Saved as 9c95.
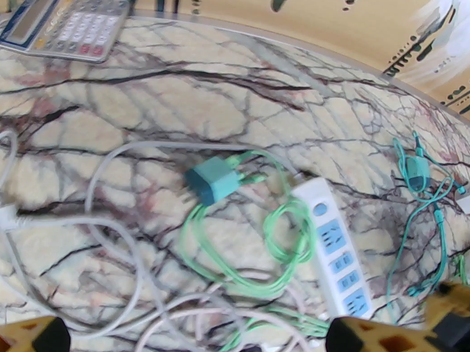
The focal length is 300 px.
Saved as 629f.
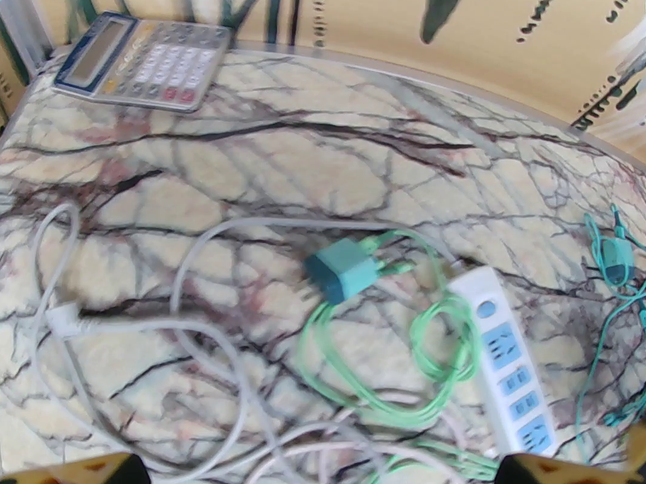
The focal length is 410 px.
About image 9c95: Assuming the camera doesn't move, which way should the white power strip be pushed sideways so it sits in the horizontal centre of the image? left
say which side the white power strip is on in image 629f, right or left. right
